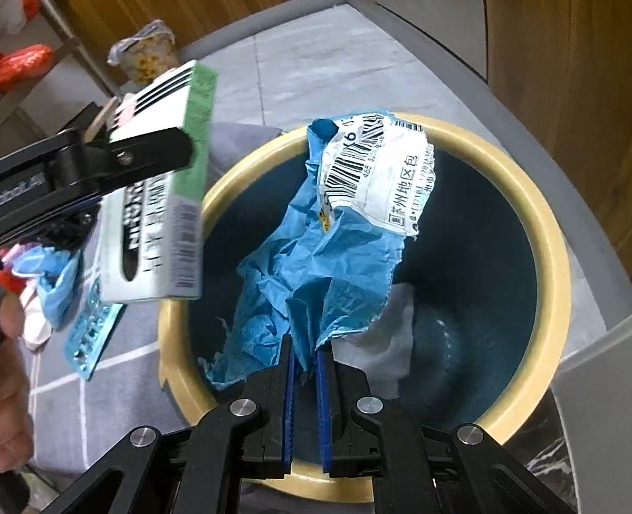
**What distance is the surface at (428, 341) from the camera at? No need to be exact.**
around 368 millimeters

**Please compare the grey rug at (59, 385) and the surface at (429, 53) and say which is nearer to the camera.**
the grey rug at (59, 385)

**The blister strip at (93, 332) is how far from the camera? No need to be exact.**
around 253 millimeters

